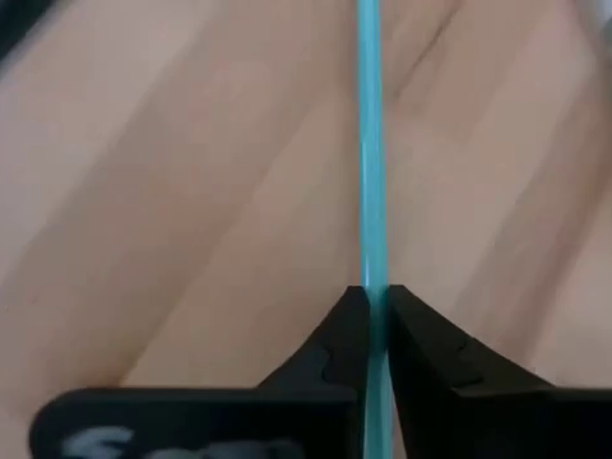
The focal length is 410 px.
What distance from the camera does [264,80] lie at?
134 mm

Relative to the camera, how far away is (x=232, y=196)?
0.413 feet

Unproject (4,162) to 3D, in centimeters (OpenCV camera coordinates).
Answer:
(-9.2, -2.1, 13.2)

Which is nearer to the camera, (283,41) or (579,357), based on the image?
(579,357)

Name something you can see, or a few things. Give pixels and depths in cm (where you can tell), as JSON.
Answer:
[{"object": "shaft", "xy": [369, 296]}, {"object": "thin teal pen", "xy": [369, 180], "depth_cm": 12.3}]

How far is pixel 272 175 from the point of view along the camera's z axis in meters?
0.13

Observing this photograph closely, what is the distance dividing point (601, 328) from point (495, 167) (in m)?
0.06

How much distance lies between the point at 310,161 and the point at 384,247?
0.114 ft

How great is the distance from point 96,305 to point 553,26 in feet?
0.56

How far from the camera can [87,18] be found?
0.464ft

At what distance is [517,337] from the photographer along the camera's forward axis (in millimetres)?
113

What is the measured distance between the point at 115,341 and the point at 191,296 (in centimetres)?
2.4

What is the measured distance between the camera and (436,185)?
0.404ft

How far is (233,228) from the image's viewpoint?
0.12 m

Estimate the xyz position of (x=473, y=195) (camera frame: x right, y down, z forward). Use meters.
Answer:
(0.051, -0.010, 0.122)

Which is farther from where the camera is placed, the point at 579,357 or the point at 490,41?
the point at 490,41

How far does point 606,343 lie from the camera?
0.11 meters

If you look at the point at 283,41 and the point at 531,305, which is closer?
the point at 531,305
